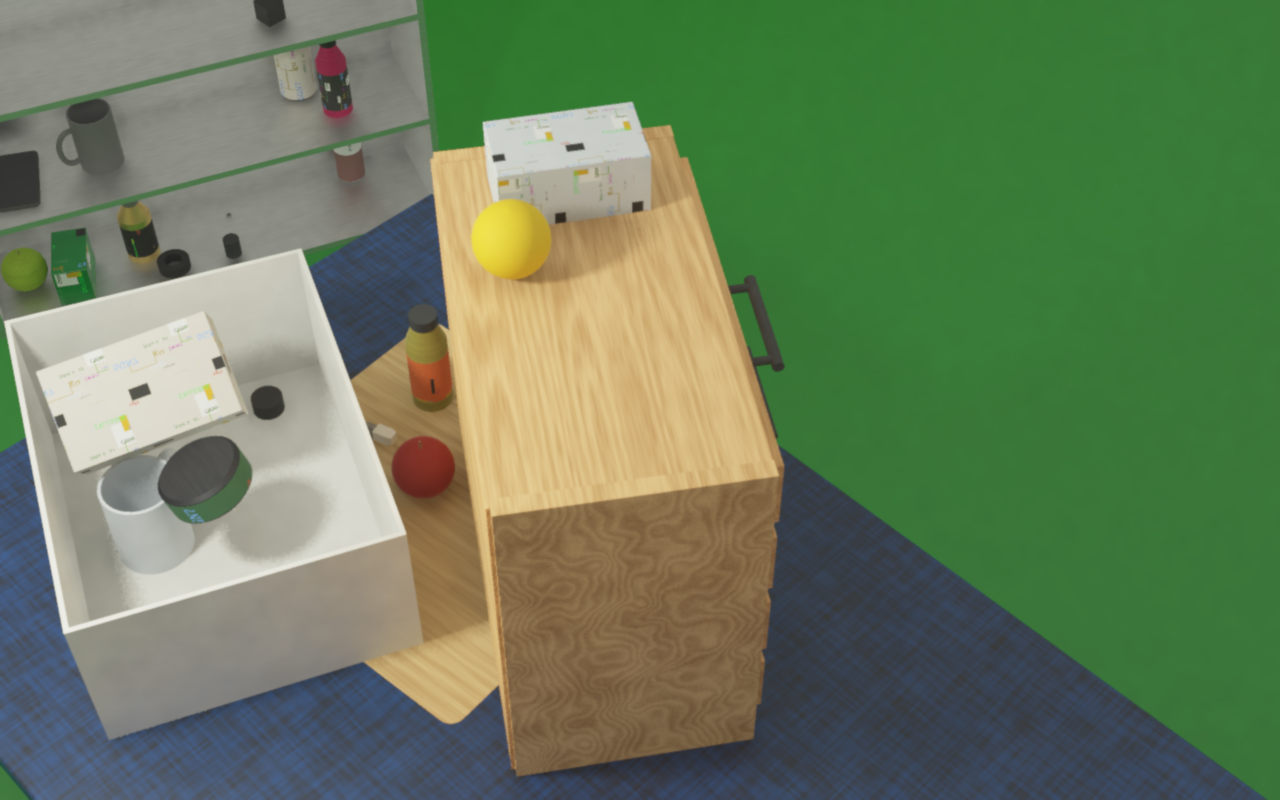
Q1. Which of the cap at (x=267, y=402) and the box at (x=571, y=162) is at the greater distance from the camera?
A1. cap

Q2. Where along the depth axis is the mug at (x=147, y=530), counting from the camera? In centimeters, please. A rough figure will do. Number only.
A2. 166

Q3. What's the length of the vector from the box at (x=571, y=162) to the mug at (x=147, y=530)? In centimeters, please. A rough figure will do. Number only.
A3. 57

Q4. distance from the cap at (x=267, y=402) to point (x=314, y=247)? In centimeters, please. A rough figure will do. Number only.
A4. 141

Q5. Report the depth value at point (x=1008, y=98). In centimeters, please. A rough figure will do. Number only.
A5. 353

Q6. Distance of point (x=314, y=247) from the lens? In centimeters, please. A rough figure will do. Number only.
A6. 320

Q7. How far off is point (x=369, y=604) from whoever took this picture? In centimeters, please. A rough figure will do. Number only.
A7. 158

